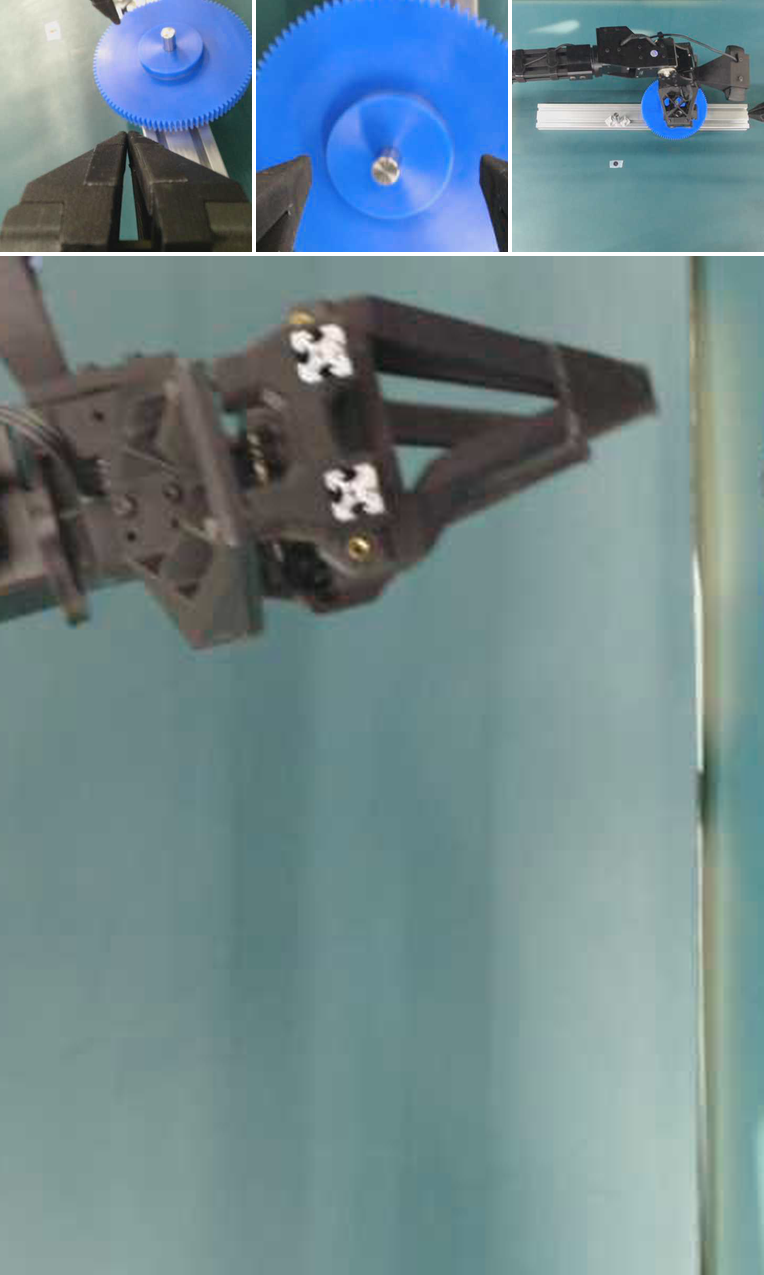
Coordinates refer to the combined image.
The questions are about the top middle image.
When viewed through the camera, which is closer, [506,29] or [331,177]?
[331,177]

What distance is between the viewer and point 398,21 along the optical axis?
0.742ft

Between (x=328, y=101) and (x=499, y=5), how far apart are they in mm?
109

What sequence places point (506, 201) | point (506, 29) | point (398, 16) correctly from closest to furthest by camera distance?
point (506, 201) → point (398, 16) → point (506, 29)

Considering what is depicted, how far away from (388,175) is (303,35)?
7.6 cm

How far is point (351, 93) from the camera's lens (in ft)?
0.77

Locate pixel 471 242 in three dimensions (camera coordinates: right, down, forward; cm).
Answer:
(4.5, 5.9, 24.7)

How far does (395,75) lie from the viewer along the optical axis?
0.23 meters

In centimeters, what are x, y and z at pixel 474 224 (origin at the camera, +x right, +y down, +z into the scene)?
(4.6, 4.9, 24.4)

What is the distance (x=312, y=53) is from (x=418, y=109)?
2.21 inches

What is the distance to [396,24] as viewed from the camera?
0.743 ft

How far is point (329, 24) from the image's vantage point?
0.23m

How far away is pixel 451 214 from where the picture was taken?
244 mm

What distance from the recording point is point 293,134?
0.24 metres

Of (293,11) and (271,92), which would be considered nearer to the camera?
(271,92)

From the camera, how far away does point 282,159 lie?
247mm

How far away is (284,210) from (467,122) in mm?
115
